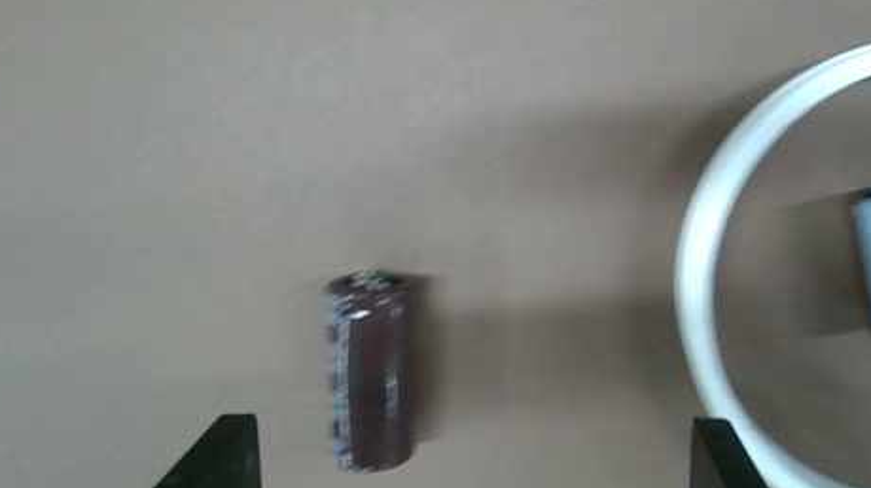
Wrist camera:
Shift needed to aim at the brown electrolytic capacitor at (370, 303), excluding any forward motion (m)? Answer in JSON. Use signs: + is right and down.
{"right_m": -0.04, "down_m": -0.01}

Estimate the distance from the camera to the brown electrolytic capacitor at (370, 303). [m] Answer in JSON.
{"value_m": 0.24}

